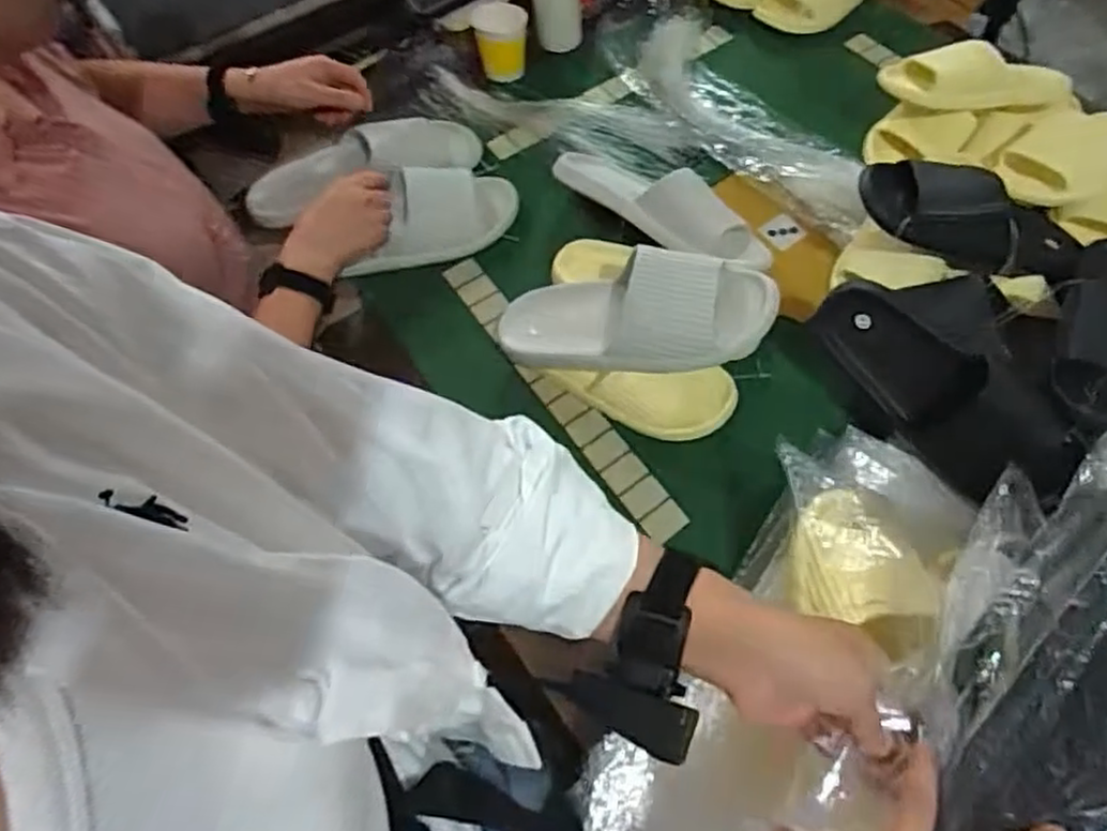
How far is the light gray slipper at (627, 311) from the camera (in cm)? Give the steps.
Opposite edges: (507, 305), (778, 316)
Real size across the line of sight ≈ 26.5 cm
Size in pixels = √((778 − 507)² + (316 − 305)²) = 271 px
Focal length ≈ 750 px
Distance from the camera = focal length × real size / size in pixels = 750 × 26.5 / 271 = 73.3 cm
